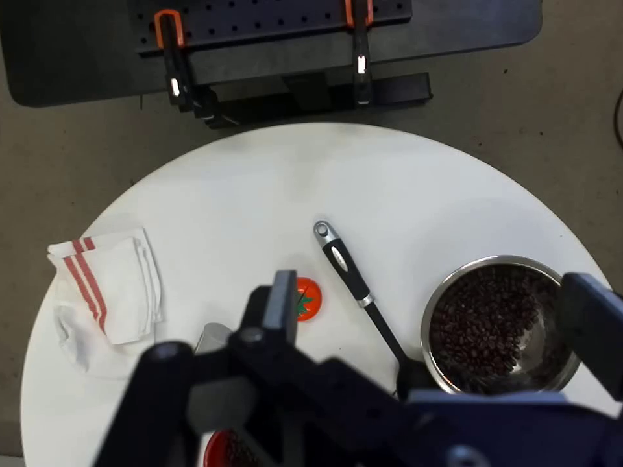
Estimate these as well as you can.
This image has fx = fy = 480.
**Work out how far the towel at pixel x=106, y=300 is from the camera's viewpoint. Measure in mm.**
656 millimetres

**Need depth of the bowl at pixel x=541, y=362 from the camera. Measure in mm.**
591 millimetres

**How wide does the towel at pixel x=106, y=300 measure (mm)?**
157 millimetres

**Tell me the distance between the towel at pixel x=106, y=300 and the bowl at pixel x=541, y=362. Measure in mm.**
579 millimetres

